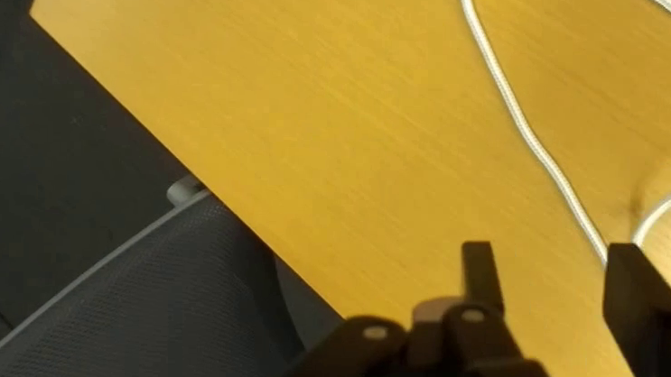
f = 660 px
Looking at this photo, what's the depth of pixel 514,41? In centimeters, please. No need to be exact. 36 cm
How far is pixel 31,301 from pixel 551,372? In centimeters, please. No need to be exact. 213 cm
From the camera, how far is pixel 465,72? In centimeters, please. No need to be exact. 38 cm
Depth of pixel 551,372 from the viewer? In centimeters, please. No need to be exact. 39 cm
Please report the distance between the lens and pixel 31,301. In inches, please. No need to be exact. 87 in
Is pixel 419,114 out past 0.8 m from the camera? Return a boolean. false
